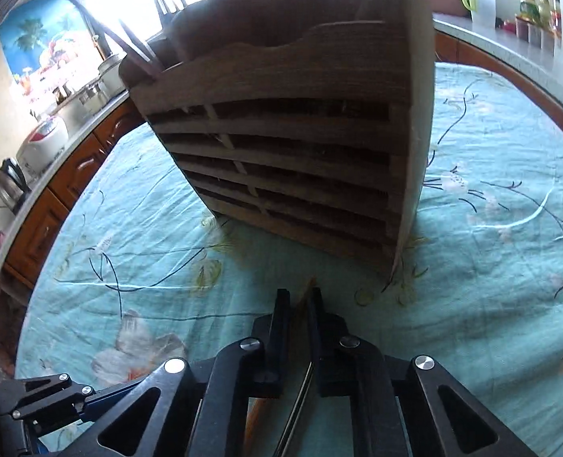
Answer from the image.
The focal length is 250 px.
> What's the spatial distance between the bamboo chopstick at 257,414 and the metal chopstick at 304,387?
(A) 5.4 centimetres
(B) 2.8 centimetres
(B)
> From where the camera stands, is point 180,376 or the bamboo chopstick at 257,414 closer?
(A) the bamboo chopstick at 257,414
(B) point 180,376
(B)
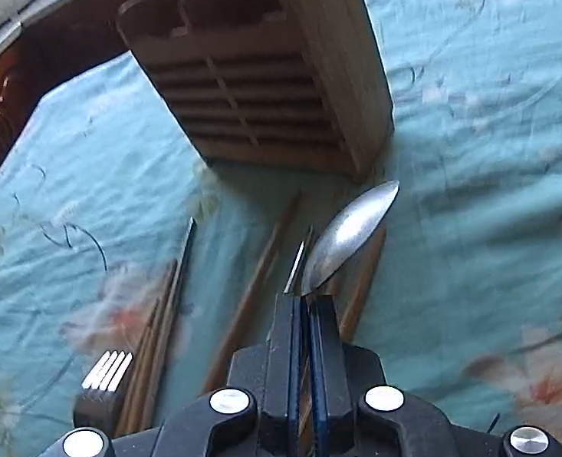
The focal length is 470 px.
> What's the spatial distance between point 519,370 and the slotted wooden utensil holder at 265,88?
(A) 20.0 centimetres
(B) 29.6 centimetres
(A)
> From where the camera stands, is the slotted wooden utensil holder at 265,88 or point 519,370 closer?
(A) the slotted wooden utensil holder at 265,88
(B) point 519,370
(B)
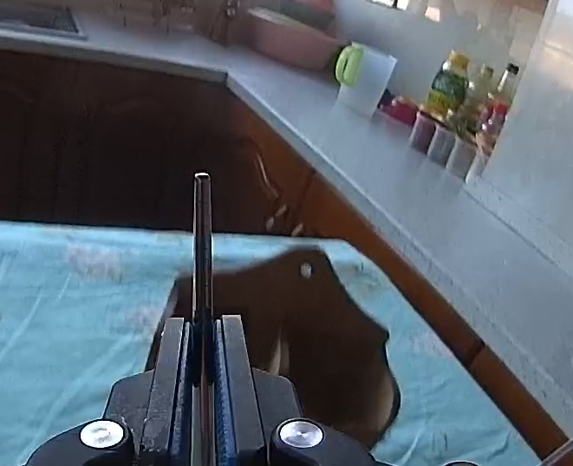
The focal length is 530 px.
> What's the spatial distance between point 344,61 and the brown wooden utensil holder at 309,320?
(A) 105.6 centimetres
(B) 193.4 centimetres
(A)
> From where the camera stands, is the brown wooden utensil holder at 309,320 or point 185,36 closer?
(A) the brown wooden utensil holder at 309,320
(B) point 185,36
(A)
